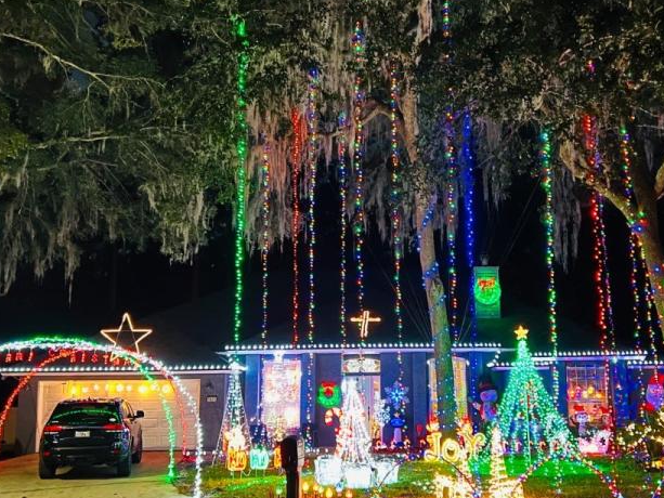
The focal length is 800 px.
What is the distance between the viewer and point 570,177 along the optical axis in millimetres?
18723

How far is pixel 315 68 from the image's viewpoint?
53.3ft

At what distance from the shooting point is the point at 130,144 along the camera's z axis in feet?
58.2

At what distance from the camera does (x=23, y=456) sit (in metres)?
22.0

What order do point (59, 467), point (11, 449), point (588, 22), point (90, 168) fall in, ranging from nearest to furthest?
point (588, 22) < point (59, 467) < point (90, 168) < point (11, 449)

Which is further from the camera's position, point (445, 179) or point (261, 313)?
point (261, 313)

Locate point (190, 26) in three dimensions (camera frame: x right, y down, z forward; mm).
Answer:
(-2854, -4505, 16466)

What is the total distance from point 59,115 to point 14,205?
3480 mm

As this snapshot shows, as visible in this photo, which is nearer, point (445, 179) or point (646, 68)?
point (646, 68)

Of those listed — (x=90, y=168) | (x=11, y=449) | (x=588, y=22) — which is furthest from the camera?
(x=11, y=449)

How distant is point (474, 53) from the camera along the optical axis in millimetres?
13743

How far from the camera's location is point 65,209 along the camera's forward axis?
19.4 m

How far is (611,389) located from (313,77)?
13447mm

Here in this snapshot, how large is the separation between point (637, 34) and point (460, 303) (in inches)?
522

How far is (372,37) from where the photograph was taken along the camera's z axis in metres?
15.2

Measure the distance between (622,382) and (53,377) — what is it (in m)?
16.5

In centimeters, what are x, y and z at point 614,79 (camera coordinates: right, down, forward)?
(462, -278, 1277)

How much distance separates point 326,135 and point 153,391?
1028cm

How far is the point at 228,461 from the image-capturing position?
16142mm

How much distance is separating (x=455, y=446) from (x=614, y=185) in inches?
314

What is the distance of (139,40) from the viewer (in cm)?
1726

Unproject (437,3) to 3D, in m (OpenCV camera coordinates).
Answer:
(2.17, -5.06, 16.40)

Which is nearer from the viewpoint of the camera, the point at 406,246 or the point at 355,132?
the point at 355,132
